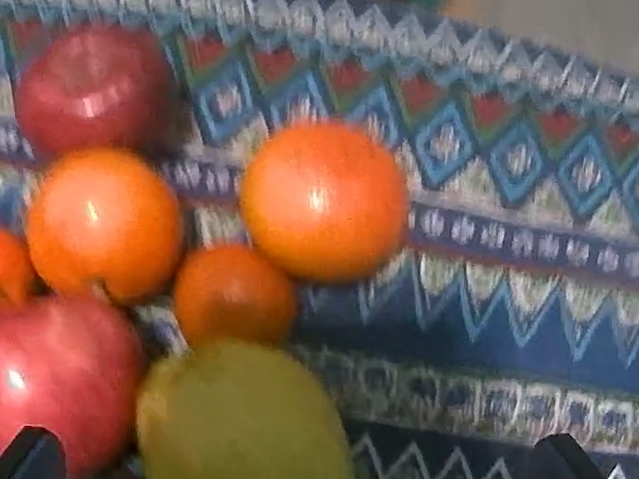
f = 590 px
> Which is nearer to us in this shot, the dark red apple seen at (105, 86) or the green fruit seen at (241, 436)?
the green fruit
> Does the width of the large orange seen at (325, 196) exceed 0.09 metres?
no
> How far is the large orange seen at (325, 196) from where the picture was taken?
0.204 metres
